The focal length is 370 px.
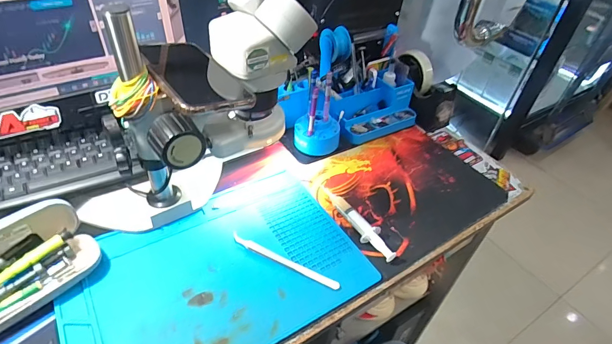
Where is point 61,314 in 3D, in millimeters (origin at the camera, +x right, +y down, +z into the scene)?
(-262, 153, 396)

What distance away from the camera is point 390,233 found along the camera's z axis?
20.31 inches

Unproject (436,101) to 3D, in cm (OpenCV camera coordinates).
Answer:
(22.8, -12.3, 65.6)

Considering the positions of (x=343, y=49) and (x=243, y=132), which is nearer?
(x=243, y=132)

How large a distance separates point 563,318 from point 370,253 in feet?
3.377

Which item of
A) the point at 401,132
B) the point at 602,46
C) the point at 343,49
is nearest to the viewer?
the point at 343,49

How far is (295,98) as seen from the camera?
65.2cm

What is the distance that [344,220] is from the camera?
1.720ft

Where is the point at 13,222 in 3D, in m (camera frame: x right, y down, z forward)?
(-0.317, 0.055, 0.400)

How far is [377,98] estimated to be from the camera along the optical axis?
26.81 inches

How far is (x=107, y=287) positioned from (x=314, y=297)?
23.9 cm

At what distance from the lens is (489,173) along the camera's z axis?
623 millimetres

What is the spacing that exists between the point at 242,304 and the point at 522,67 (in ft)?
6.220

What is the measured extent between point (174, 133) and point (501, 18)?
1.856ft

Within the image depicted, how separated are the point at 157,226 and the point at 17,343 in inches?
7.14

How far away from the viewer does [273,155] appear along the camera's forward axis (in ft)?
2.022

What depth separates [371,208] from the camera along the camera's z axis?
1.794 ft

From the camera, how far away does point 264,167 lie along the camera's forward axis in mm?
593

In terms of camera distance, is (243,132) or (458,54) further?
(458,54)

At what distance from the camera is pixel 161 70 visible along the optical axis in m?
0.522

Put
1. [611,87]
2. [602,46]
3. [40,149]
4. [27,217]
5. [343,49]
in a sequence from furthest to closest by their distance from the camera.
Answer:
[611,87] → [602,46] → [343,49] → [40,149] → [27,217]

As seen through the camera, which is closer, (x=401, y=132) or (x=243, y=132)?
(x=243, y=132)

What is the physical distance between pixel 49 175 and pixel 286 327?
0.353 m
